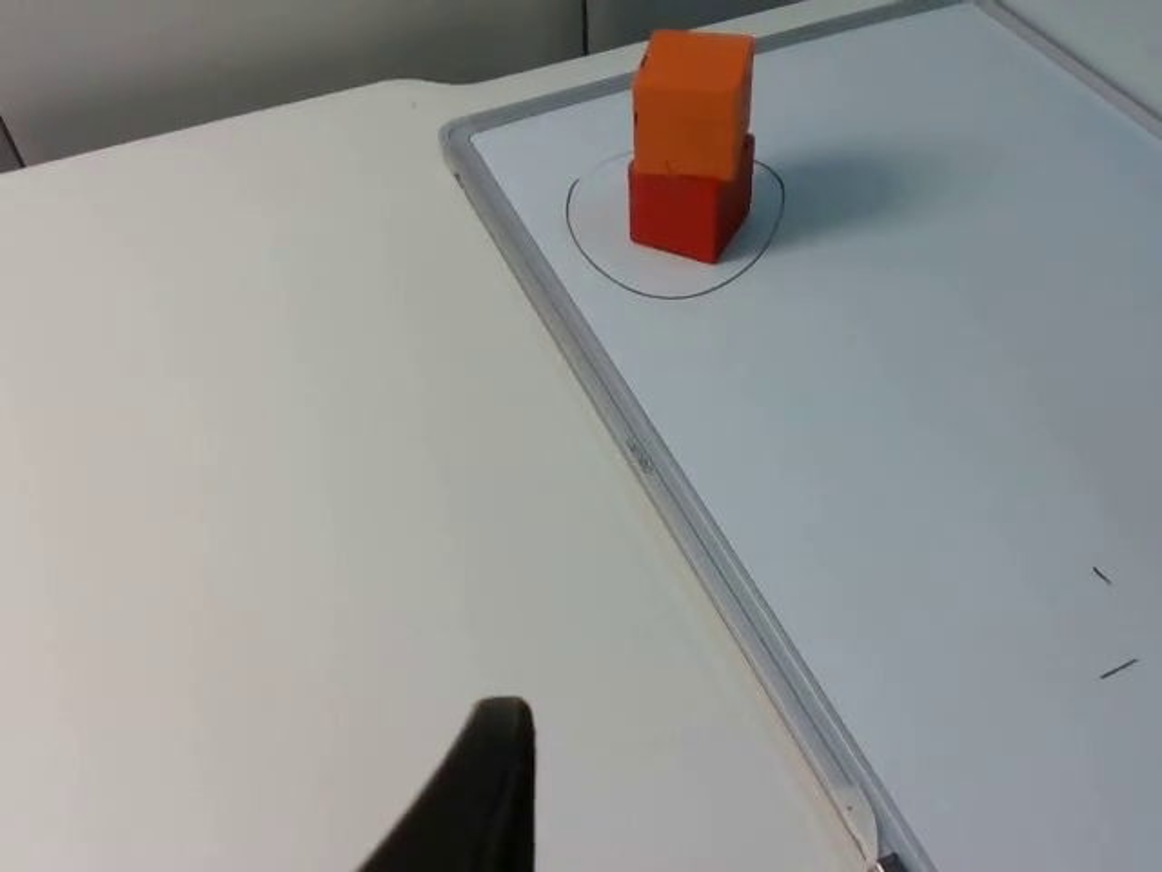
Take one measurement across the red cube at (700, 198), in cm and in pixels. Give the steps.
Physical span ≈ 6.7 cm
Endpoints: (630, 198), (750, 198)
Span in pixels = 750 - 630 = 120 px
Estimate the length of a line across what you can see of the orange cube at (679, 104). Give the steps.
Physical span ≈ 5.5 cm
Endpoints: (633, 101), (749, 109)
Span in pixels = √((749 - 633)² + (109 - 101)²) = 116 px
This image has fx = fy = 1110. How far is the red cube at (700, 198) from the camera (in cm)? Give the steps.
Distance = focal length · physical span / span in pixels = 1110 · 6.7 / 120 = 62.0 cm
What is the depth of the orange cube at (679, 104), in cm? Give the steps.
Distance = focal length · physical span / span in pixels = 1110 · 5.5 / 116 = 52.6 cm
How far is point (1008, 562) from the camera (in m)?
0.46
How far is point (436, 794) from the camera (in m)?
0.09
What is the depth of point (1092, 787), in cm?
39.6
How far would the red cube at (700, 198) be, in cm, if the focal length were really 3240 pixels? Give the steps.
Distance = focal length · physical span / span in pixels = 3240 · 6.7 / 120 = 180.9 cm
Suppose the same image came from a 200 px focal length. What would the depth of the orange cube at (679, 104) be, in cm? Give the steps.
Distance = focal length · physical span / span in pixels = 200 · 5.5 / 116 = 9.5 cm
